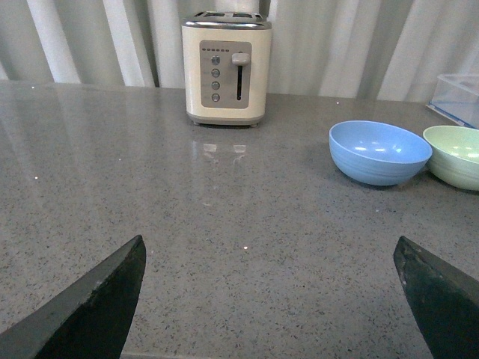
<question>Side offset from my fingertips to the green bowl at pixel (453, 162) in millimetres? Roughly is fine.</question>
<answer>270 mm to the right</answer>
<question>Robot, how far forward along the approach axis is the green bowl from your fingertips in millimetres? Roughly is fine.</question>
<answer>269 mm</answer>
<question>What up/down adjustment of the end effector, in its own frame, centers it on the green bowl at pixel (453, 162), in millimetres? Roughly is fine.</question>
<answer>99 mm down</answer>
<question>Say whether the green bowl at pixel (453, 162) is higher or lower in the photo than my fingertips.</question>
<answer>higher</answer>
